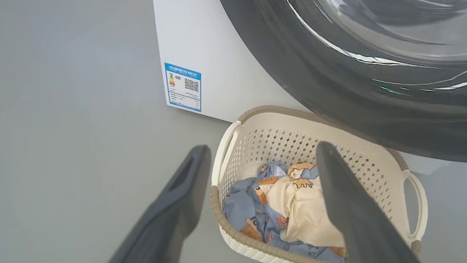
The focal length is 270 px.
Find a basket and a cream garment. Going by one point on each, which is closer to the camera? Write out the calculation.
Basket: at (277, 133), depth ≈ 47.8 cm
Cream garment: at (294, 195), depth ≈ 40.9 cm
Comparison: 40.9 < 47.8
Closer: cream garment
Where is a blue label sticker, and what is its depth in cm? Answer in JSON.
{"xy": [182, 78], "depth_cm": 47.4}
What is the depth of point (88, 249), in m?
0.382
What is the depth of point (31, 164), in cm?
43.9
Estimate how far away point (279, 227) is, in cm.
39.8
